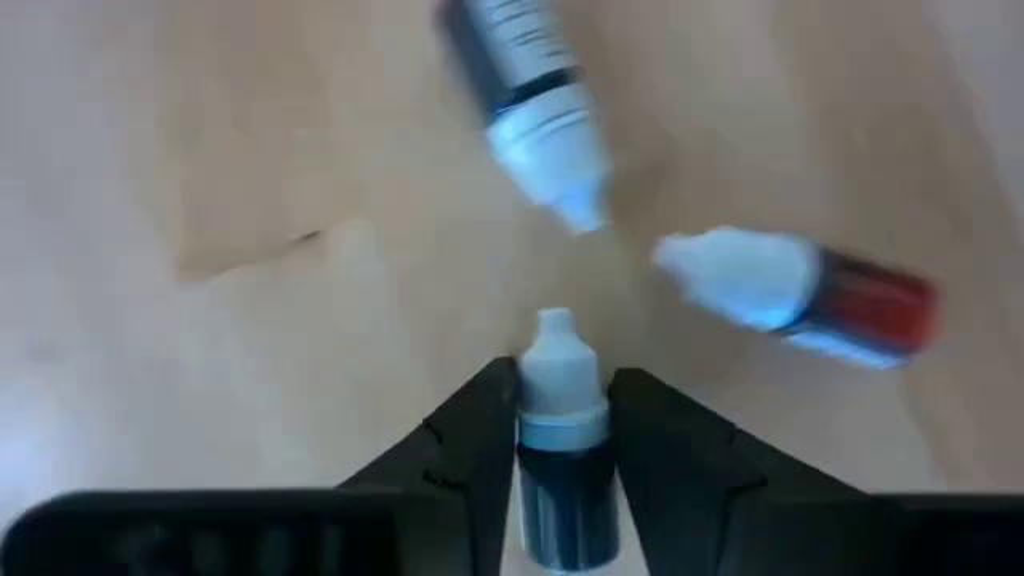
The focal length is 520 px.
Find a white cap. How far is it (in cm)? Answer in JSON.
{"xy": [744, 271], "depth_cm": 9.2}
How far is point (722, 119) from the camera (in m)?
0.104
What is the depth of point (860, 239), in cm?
10.5
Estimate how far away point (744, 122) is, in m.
0.104
